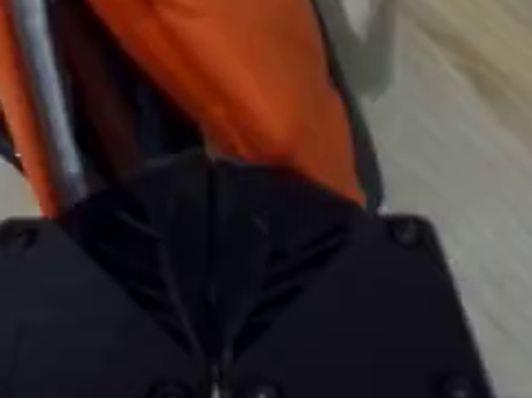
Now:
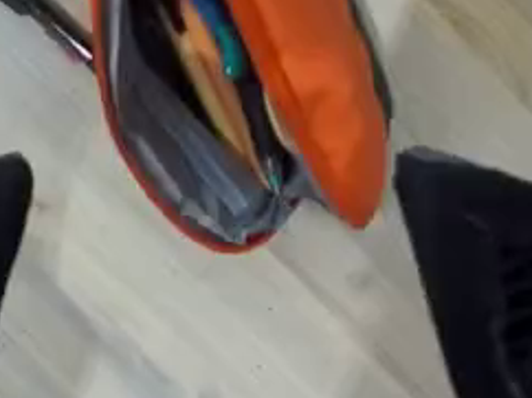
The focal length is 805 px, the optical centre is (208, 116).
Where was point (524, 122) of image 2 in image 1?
out of view
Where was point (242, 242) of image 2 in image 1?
hidden
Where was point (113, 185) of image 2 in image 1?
hidden
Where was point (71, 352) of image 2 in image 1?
out of view
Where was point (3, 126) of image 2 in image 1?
out of view
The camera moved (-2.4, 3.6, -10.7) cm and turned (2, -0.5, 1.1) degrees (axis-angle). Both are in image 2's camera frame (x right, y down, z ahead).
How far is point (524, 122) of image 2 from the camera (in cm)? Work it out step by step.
In image 1: out of view, so can't triangulate
Estimated depth ≈ 35.9 cm
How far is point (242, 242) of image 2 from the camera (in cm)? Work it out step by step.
In image 1: hidden, so can't triangulate
Estimated depth ≈ 34.2 cm
